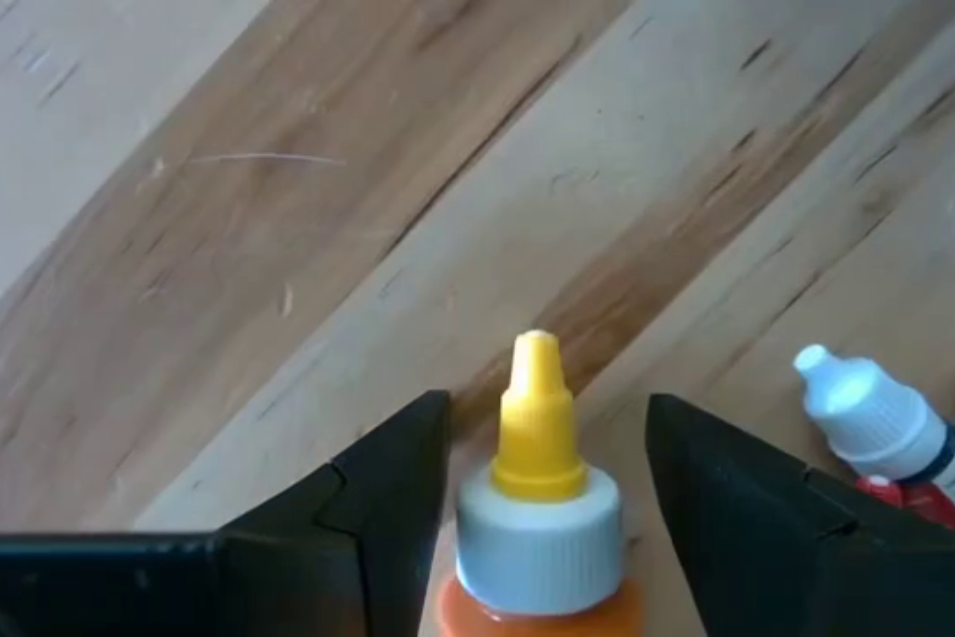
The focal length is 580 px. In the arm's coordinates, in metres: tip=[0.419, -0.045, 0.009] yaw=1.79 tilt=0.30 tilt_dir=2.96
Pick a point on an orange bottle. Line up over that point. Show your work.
Orange bottle: pixel (529, 529)
Going straight down, the gripper lands at: (558, 423)
Error right in the picture ≈ -0.008 m
Error up in the picture ≈ -0.010 m
Picture right, in the arm's axes = (cos(yaw), sin(yaw)) = (cos(1.79), sin(1.79)) = (-0.217, 0.976)
Picture up, in the arm's axes = (-sin(yaw), cos(yaw)) = (-0.976, -0.217)
Move = error right × picture right + error up × picture up = -0.008 × (-0.217, 0.976) + (-0.010) × (-0.976, -0.217) = (0.011, -0.006) m
Goal = tip + move = (0.419, -0.045) + (0.011, -0.006) = (0.430, -0.051) m
Length of the move = √(0.011² + (-0.006)²) = 0.013 m
Already lined up (within 0.02 m)? 0.013 < 0.02, so yes
